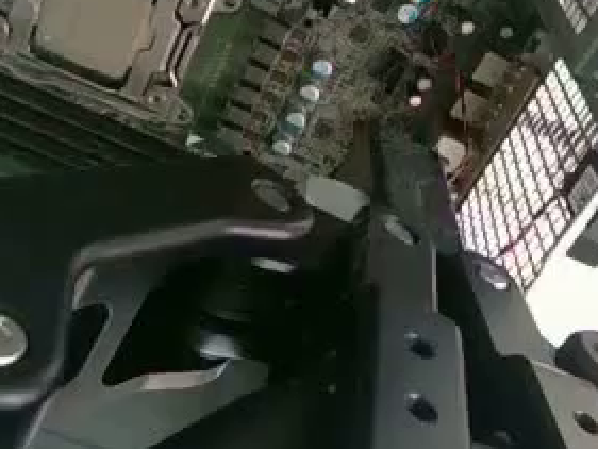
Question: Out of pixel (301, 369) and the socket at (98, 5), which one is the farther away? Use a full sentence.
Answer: Comparing how far pixel (301, 369) and the socket at (98, 5) are from the camera, the farther is the socket at (98, 5).

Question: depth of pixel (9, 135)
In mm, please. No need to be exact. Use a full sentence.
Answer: The depth of pixel (9, 135) is 379 millimeters.

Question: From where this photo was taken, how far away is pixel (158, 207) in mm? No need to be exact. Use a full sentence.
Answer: From the viewpoint of this photo, pixel (158, 207) is 103 millimeters away.

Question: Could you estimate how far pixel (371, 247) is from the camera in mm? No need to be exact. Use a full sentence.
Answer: The camera's distance to pixel (371, 247) comes out to 117 millimeters.

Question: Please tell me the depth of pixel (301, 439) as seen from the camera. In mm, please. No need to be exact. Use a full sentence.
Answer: Pixel (301, 439) has a depth from the camera of 85 millimeters.

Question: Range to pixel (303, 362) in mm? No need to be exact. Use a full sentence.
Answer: Pixel (303, 362) is at a depth of 115 millimeters.

